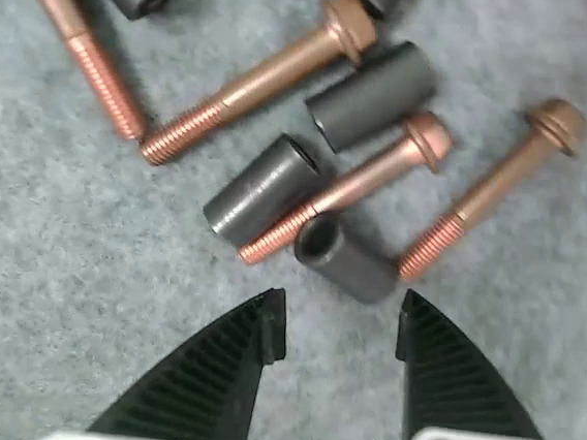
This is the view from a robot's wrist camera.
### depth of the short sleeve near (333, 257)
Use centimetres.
Approximately 14 centimetres.

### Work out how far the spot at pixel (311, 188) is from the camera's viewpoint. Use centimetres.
Close to 15 centimetres.

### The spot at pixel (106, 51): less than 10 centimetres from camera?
no

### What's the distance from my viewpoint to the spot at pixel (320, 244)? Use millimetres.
It's about 144 millimetres away.

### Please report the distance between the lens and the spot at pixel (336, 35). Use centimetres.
The depth is 12 centimetres.

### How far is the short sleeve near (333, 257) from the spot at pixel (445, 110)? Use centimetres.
It's about 6 centimetres.

